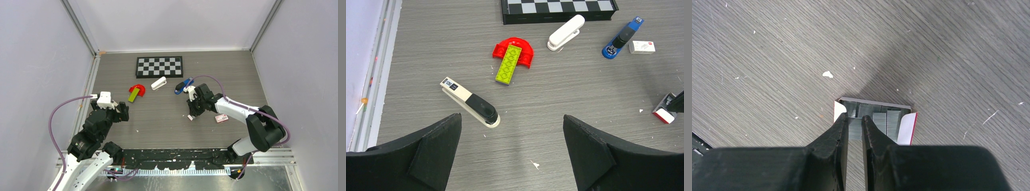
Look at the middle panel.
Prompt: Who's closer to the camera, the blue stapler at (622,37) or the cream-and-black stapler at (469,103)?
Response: The cream-and-black stapler

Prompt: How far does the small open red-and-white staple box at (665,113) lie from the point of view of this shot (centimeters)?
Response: 37.9cm

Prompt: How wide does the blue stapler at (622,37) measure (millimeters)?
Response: 30mm

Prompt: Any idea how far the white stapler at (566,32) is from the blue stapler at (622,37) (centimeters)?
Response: 12.8cm

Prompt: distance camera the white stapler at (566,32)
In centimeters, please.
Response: 41.3cm

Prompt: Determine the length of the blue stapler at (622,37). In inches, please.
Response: 5.6in

